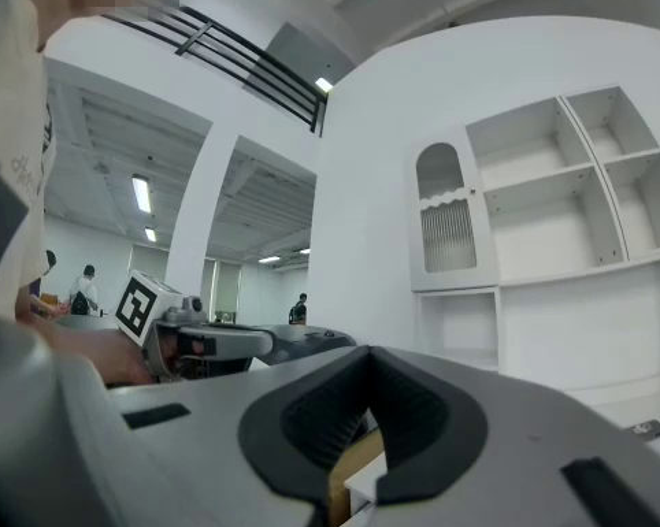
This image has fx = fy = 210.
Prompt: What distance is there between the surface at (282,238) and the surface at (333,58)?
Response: 3.88m or so.

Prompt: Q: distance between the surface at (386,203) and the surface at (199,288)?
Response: That's roughly 1.24m.

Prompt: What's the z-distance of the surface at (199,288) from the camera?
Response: That's 1.18m.

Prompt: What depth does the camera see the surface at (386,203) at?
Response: 1.19m, roughly.

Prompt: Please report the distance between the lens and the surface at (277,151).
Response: About 1.63m.

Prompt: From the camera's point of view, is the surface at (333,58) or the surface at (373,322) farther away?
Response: I'd go with the surface at (333,58).

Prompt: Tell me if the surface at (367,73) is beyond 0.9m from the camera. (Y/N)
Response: Y

